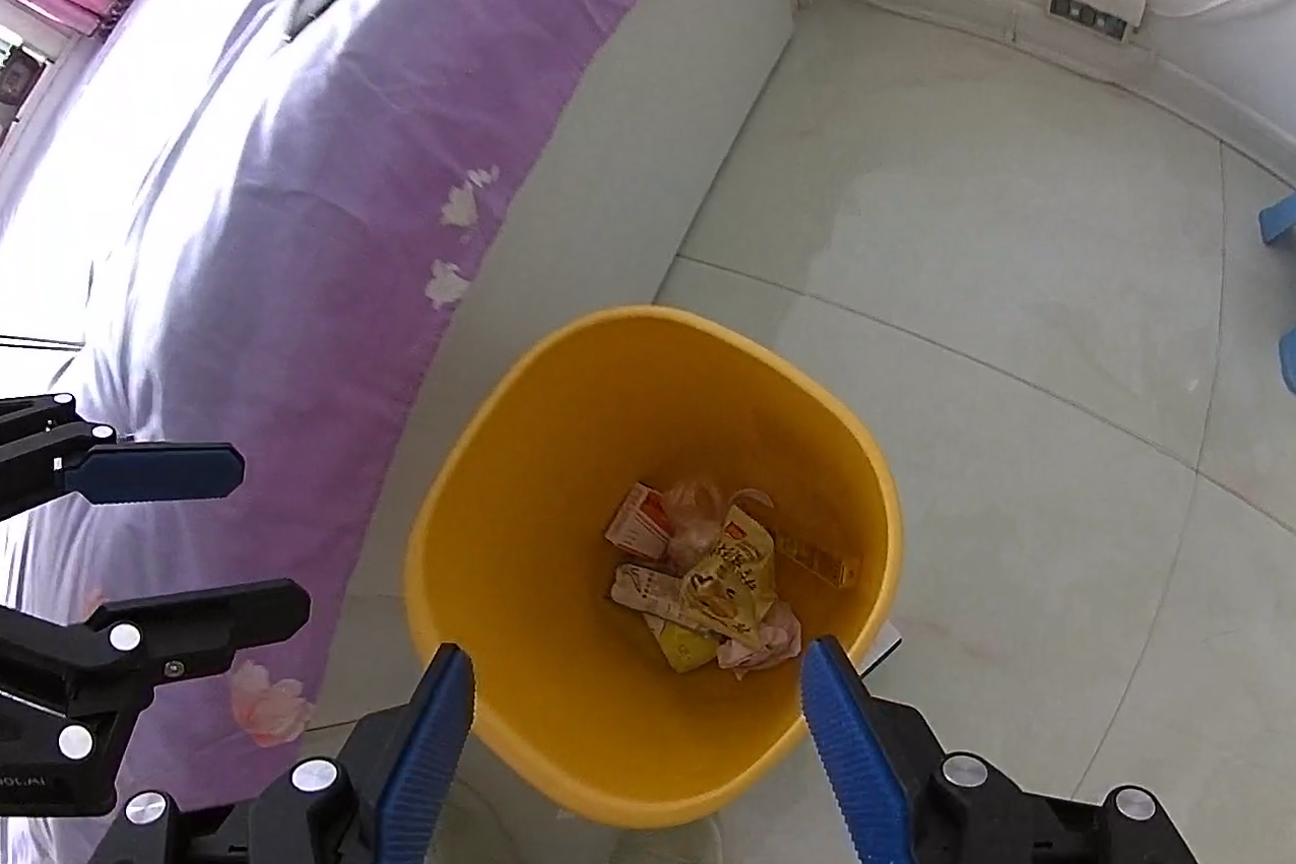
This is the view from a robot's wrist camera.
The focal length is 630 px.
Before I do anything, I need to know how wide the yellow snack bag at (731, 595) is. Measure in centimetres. Side to side, the width of the yellow snack bag at (731, 595) is about 5.7 centimetres.
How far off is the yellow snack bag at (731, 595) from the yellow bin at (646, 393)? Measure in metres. Straight-line distance, the yellow bin at (646, 393) to the yellow snack bag at (731, 595): 0.151 metres.
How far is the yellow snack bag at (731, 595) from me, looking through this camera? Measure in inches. In this image, the depth of the yellow snack bag at (731, 595) is roughly 16.5 inches.
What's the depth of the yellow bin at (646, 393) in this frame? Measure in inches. Along the camera's viewing axis, the yellow bin at (646, 393) is 14.5 inches out.
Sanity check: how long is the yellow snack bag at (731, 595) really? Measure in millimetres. Physically, the yellow snack bag at (731, 595) is about 82 millimetres in length.
